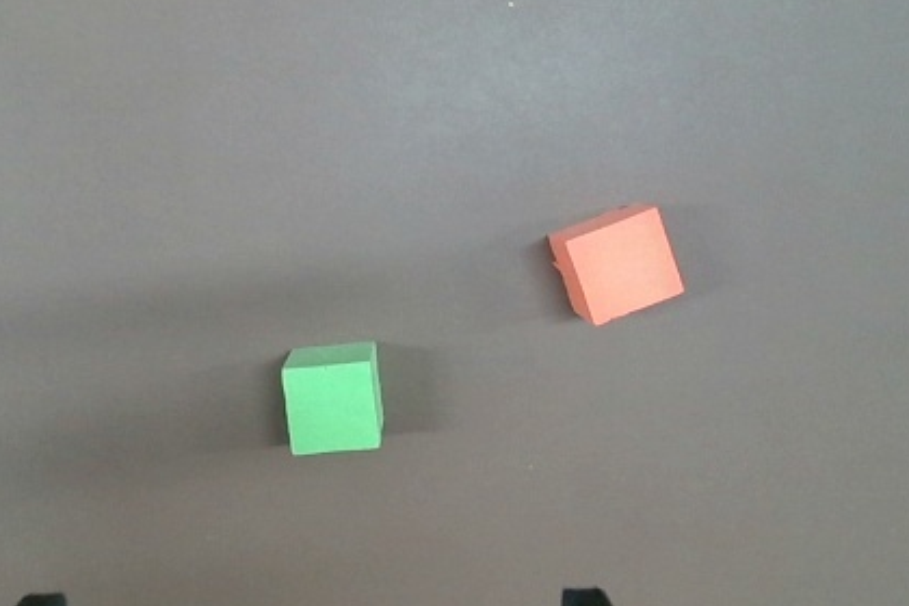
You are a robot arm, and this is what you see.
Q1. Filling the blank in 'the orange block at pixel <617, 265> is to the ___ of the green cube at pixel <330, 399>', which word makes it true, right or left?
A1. Right.

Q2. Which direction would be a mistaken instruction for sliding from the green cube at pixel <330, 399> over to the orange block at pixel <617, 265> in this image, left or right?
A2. Left.

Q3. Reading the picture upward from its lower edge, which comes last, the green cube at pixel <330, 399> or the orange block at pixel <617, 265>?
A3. The orange block.

